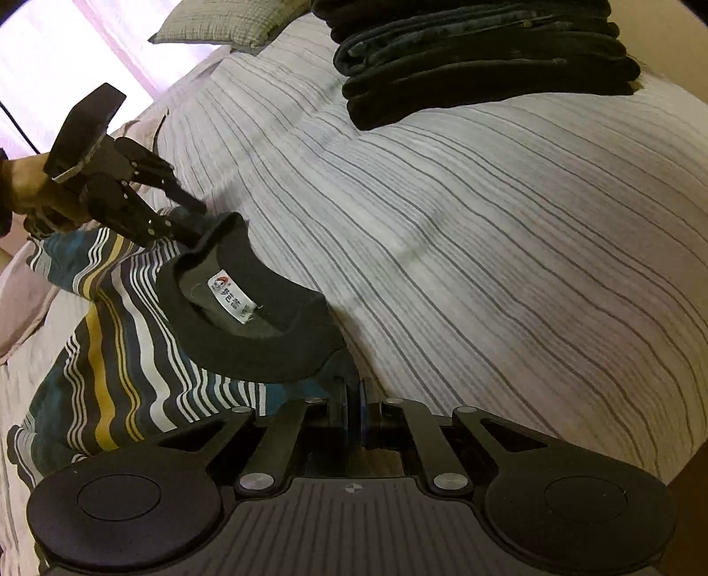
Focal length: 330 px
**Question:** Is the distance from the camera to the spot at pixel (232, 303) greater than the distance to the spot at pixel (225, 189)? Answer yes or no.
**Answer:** No.

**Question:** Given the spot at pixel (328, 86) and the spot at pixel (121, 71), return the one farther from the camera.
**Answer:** The spot at pixel (121, 71) sits farther back.

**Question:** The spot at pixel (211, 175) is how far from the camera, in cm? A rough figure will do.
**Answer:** The spot at pixel (211, 175) sits about 37 centimeters away.

